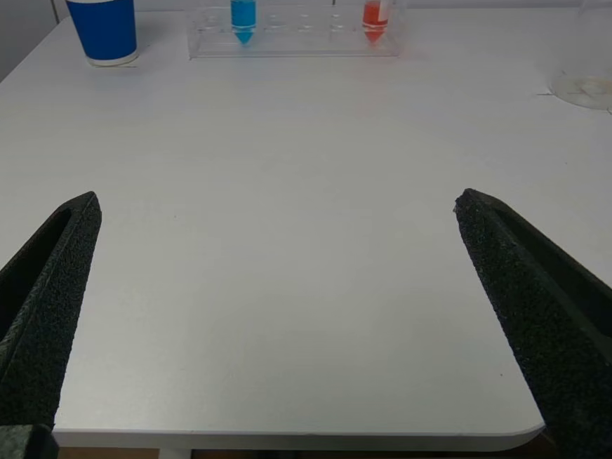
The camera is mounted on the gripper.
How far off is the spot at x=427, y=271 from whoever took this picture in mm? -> 283 mm
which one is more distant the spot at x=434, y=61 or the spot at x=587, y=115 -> the spot at x=434, y=61
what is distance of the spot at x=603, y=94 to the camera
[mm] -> 454 mm
